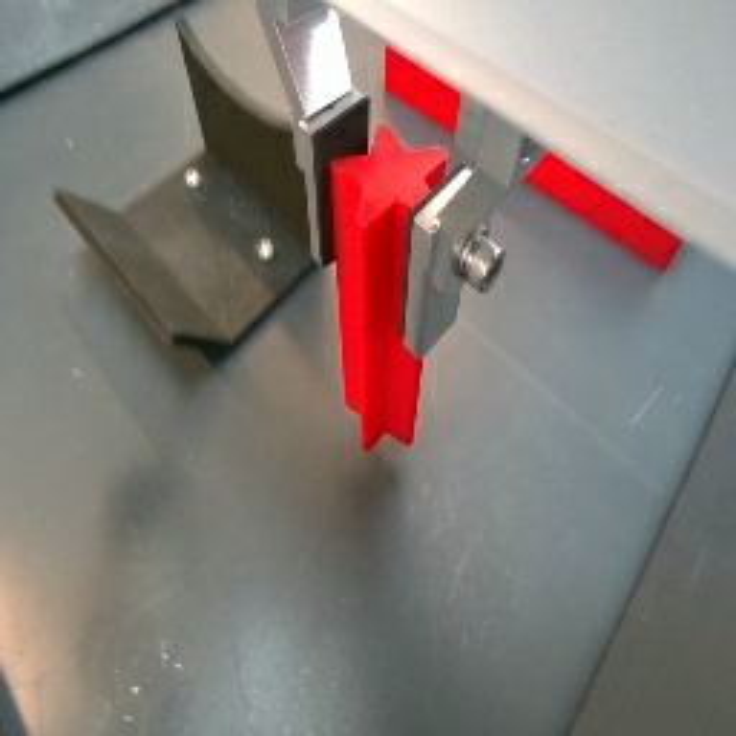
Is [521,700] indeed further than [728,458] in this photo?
No

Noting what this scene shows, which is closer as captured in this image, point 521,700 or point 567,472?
point 521,700

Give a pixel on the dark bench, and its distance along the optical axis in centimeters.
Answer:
(202, 547), 20.4 centimeters

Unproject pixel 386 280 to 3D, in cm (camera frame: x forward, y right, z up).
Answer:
(13.9, 0.8, 2.0)

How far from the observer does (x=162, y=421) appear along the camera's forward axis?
23.3 centimetres

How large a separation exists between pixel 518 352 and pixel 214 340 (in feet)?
0.544

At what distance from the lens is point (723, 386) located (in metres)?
0.239

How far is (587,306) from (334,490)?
0.170m

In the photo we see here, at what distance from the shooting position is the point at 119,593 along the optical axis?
19.6 cm

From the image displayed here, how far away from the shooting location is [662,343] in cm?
25.1

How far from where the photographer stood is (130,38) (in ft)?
1.316

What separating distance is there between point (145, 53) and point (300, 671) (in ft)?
1.315

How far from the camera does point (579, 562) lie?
20.0 cm

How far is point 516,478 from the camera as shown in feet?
0.714

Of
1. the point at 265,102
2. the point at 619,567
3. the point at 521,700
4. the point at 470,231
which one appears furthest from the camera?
the point at 265,102

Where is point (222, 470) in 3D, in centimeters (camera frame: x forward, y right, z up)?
(22.1, -6.7, -3.8)

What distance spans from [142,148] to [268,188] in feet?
0.401

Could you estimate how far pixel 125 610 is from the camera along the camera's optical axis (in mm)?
193
